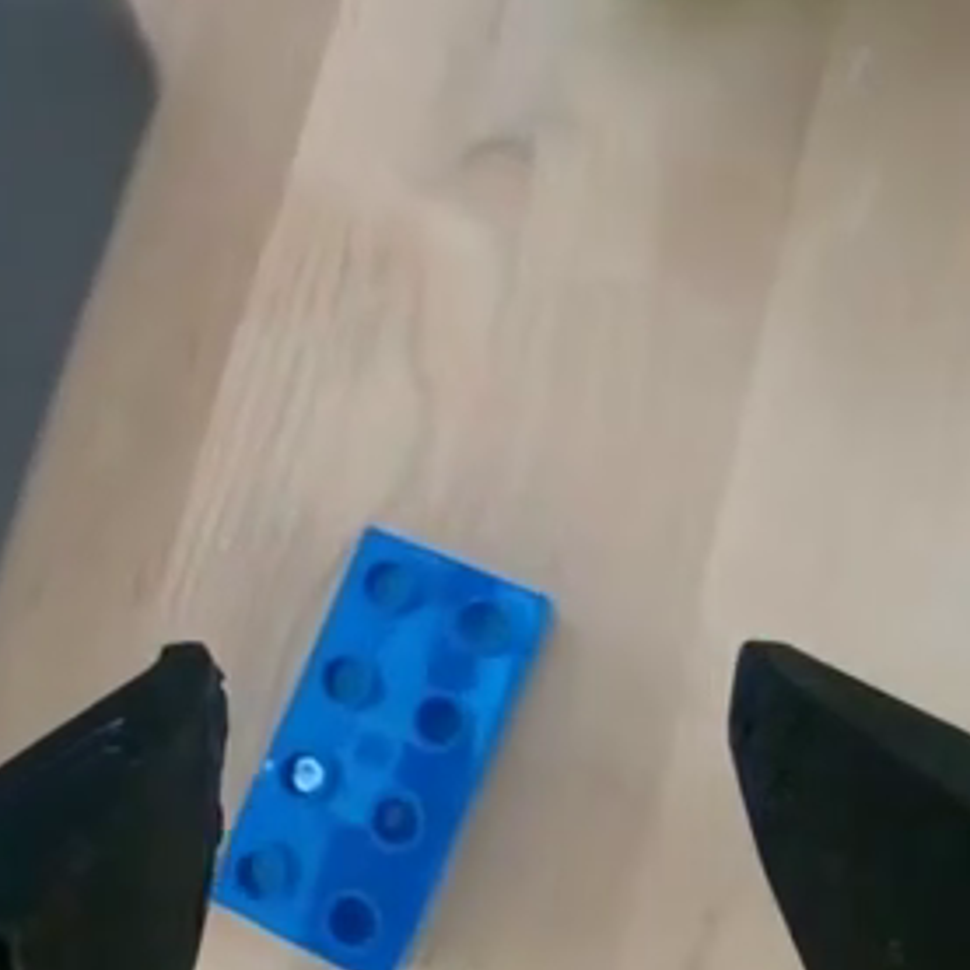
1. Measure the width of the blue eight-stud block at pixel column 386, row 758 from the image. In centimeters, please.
Side to side, the width of the blue eight-stud block at pixel column 386, row 758 is about 3.1 cm.
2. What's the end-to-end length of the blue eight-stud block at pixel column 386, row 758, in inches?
From one end to the other, the blue eight-stud block at pixel column 386, row 758 is roughly 2.5 in.
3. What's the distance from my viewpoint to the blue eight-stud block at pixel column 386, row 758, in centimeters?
The blue eight-stud block at pixel column 386, row 758 appears at a camera distance of 17.0 cm.
